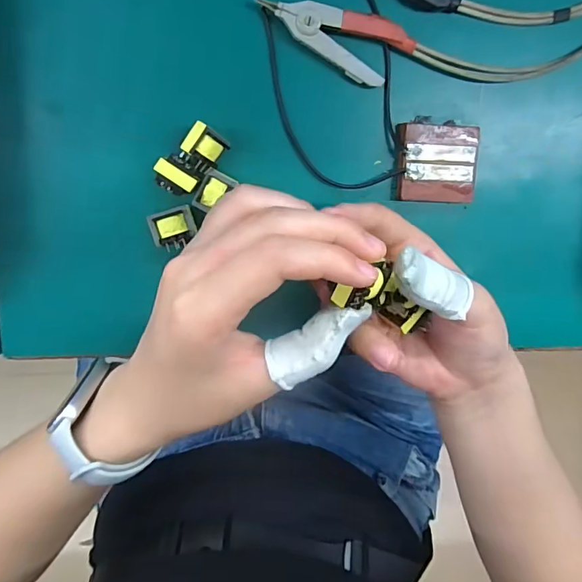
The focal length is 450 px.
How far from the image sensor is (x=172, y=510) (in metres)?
0.395

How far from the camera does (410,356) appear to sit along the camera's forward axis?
0.269 meters

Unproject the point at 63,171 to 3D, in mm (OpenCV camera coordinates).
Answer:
(-146, -78, 283)

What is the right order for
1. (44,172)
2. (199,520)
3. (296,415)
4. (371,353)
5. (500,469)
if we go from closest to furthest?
(371,353) → (44,172) → (500,469) → (199,520) → (296,415)

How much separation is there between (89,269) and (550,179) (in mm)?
317

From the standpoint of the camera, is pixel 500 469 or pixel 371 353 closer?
pixel 371 353

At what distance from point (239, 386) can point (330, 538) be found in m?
0.241

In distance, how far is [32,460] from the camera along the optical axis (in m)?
0.288

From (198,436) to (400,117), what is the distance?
0.326 meters

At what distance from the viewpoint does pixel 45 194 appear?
27.8 centimetres

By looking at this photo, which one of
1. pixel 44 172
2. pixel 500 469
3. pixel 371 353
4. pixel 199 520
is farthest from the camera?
pixel 199 520

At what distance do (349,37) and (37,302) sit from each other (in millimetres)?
259

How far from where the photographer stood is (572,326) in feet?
1.061

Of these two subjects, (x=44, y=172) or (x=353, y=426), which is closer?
(x=44, y=172)

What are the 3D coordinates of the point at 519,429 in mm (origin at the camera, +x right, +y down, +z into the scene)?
(141, 82, 292)

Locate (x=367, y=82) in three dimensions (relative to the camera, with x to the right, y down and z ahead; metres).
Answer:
(0.047, -0.128, 0.257)

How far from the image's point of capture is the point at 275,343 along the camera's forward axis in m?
0.211

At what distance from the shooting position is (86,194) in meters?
0.299

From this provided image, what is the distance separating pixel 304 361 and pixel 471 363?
0.342 ft

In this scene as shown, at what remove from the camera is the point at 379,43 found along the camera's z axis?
256 mm

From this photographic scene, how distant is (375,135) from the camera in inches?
10.80

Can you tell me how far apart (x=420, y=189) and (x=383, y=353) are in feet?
0.373
